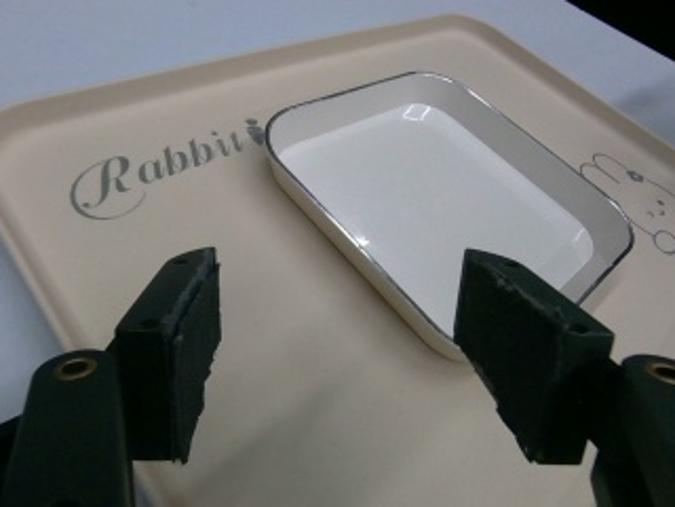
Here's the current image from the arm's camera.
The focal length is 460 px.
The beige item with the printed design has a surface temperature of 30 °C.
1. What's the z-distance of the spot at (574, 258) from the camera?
24.8 cm
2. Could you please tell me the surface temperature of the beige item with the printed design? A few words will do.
30 °C
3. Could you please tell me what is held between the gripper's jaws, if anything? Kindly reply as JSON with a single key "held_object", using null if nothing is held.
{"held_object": null}
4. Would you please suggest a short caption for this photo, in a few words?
Open gripper above tableware
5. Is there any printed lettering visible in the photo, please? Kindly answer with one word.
Yes
